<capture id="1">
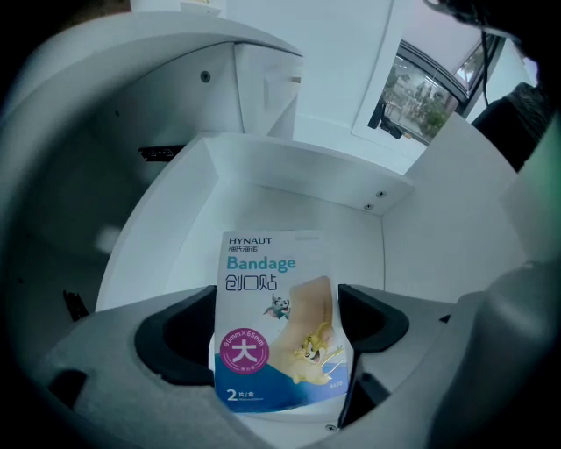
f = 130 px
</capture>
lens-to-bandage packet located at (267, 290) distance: 9 cm
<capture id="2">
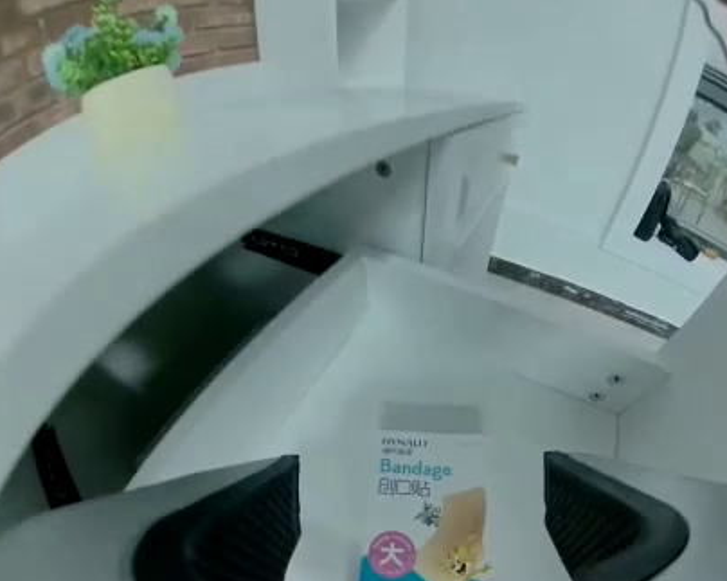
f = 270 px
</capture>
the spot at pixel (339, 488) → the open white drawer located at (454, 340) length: 17 cm
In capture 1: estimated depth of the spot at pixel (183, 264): 15 cm
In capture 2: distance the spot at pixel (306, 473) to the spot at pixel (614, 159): 115 cm
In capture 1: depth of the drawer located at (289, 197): 20 cm
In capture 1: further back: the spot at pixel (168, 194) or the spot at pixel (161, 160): the spot at pixel (161, 160)
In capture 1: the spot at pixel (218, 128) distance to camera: 16 cm
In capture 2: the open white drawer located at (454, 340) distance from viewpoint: 25 cm
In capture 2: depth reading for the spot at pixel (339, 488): 18 cm
